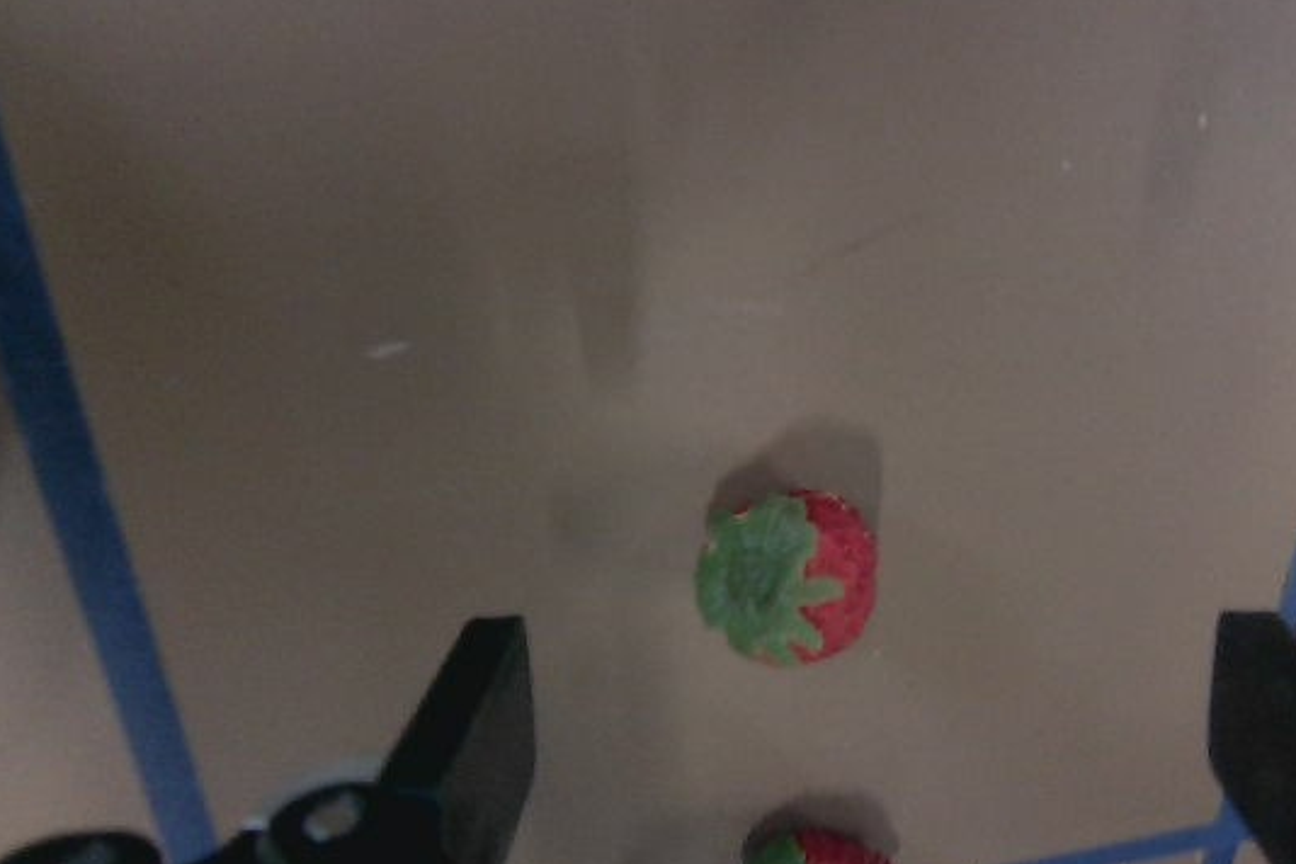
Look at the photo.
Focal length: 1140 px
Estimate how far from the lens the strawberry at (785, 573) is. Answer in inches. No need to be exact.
7 inches
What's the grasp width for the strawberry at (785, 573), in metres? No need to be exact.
0.03 metres
